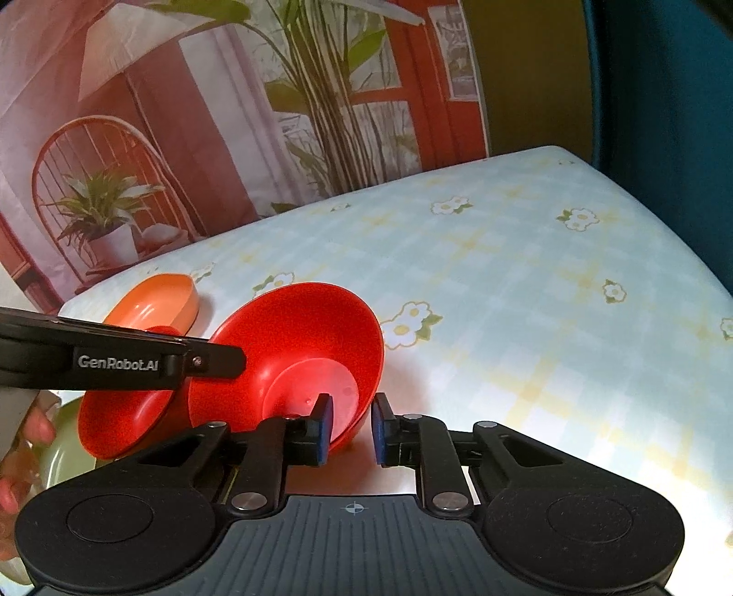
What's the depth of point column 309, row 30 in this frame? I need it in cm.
33.9 cm
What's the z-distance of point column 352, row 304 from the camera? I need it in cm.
18.2 cm
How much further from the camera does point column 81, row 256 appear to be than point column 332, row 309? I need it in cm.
42.0 cm
